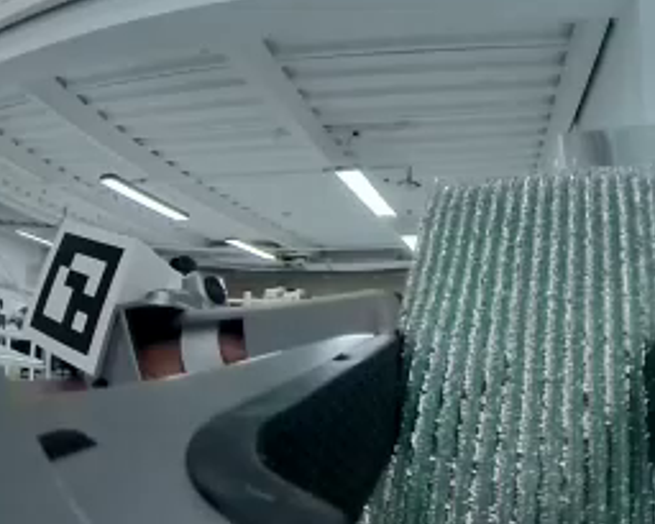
- which of point 328,213 and the scrubber located at 536,374 does the camera see from farther away
(A) the scrubber located at 536,374
(B) point 328,213
- B
- Give me the depth of point 530,83.
(A) 866 cm
(B) 423 cm
(C) 206 cm
(D) 1774 cm
- C
- How far does the camera sit from point 402,16?
(A) 395 cm
(B) 144 cm
(C) 239 cm
- B
- Which sits further from the lens, point 205,182 or point 620,42?
(A) point 620,42
(B) point 205,182
- B
- Report the depth value at point 515,277.
(A) 20 cm
(B) 10 cm
(C) 5 cm
- B
- Looking at this photo, what's the depth of point 602,126?
(A) 162 cm
(B) 402 cm
(C) 255 cm
- A
